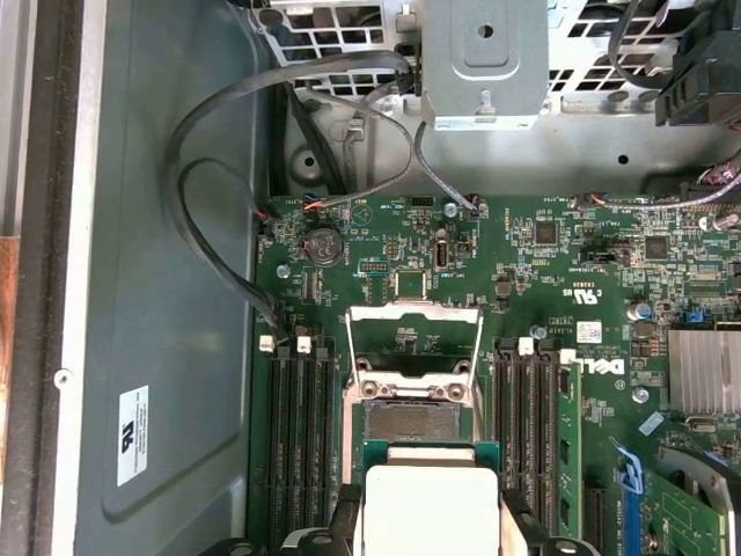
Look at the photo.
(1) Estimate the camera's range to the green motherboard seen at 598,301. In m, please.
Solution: 0.247 metres.
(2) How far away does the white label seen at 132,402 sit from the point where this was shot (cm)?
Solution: 15.4 centimetres.
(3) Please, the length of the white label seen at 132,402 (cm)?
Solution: 2.9 centimetres.
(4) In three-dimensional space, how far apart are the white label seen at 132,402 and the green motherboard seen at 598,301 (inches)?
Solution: 8.9 inches.
